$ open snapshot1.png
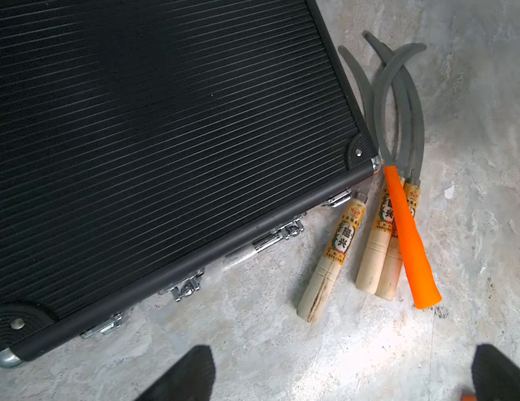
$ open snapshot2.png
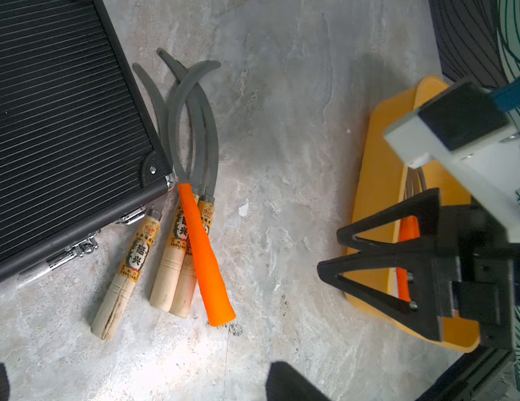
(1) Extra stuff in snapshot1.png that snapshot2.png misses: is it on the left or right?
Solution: left
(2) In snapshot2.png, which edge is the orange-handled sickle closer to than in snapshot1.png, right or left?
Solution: left
